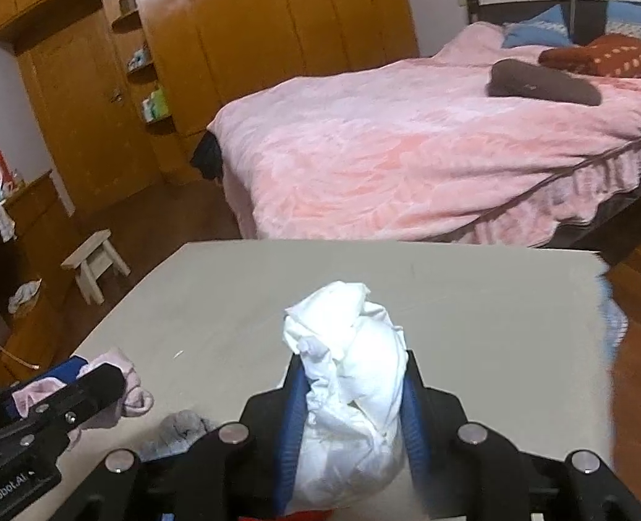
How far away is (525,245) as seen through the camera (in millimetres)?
678

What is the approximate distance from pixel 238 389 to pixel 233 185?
1254mm

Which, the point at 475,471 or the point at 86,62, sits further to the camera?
the point at 86,62

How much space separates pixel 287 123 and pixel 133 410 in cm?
80.6

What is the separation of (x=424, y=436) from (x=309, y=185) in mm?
581

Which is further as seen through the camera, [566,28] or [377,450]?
[566,28]

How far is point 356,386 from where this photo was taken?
96 millimetres

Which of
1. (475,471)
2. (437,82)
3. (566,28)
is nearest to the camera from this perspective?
(475,471)

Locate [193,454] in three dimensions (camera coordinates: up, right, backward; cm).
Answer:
(-4.1, -2.8, -7.0)

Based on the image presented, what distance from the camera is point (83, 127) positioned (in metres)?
2.854

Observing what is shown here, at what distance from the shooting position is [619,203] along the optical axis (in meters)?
0.769

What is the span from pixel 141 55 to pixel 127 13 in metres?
0.405

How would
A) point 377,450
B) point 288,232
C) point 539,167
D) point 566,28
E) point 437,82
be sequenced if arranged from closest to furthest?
point 377,450
point 288,232
point 539,167
point 437,82
point 566,28

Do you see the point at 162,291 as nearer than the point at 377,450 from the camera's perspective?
No

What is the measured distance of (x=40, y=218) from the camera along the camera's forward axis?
1.611m

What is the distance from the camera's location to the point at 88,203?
315.6 cm

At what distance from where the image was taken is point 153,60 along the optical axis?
2.444m

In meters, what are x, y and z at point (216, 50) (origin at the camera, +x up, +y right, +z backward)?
(1.648, -0.846, -2.579)

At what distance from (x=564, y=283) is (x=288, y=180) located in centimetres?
47.2

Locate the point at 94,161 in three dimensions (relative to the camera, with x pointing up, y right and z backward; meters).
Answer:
(0.929, -2.132, -3.018)

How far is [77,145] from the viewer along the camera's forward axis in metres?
2.893

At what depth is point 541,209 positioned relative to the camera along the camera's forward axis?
0.699 metres

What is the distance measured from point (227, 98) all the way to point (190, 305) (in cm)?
278.2
